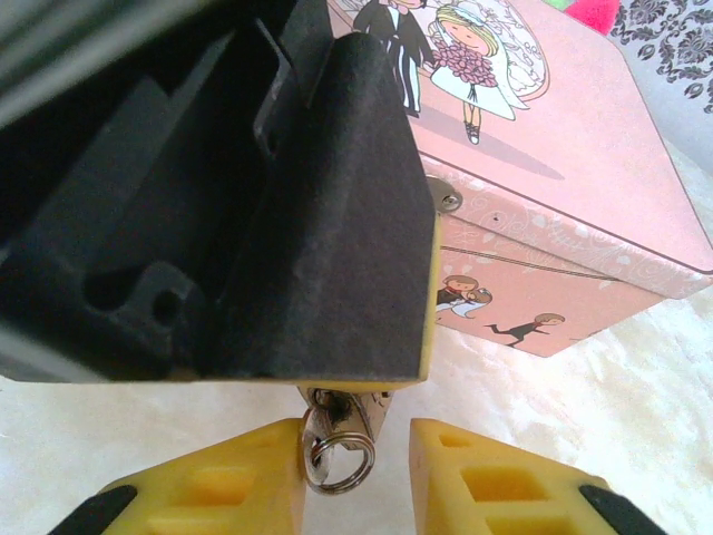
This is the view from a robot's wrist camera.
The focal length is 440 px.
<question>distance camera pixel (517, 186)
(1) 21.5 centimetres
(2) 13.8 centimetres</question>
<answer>2</answer>
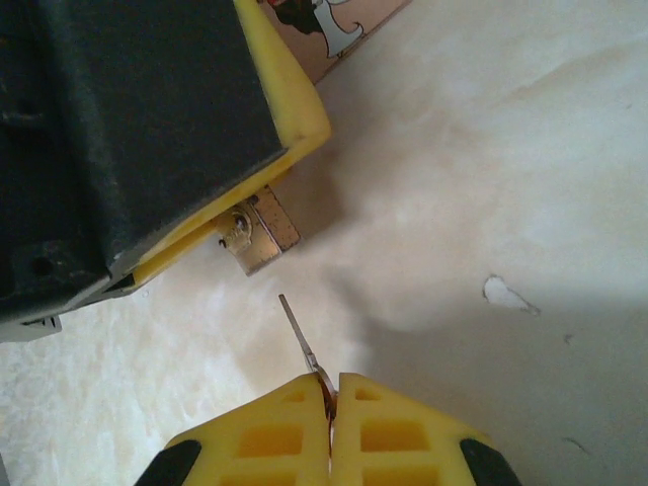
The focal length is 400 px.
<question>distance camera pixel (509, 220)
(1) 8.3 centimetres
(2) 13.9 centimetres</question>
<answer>1</answer>
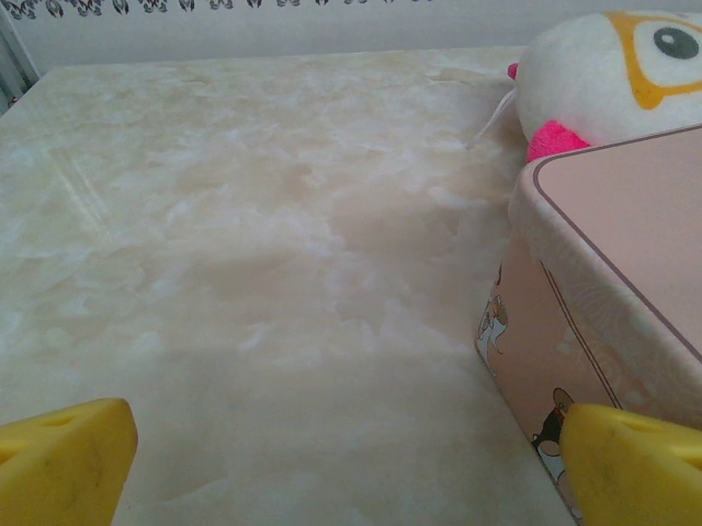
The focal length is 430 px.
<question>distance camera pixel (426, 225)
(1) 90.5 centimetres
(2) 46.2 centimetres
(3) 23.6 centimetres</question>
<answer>3</answer>
